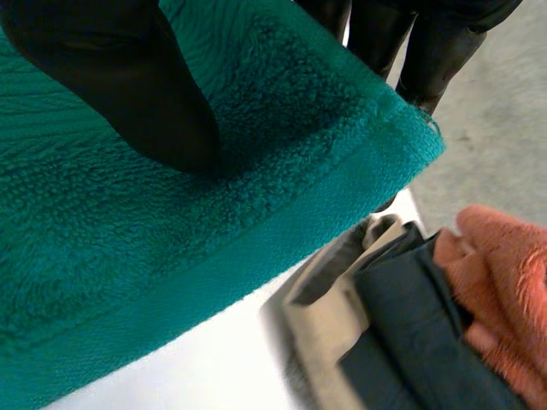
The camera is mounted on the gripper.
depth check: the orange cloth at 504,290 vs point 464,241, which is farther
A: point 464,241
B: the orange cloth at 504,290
A
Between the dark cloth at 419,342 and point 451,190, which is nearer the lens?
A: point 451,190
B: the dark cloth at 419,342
B
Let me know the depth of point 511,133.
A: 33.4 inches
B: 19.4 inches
B
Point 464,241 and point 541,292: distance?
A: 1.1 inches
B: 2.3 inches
B
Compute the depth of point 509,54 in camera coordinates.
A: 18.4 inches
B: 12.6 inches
A
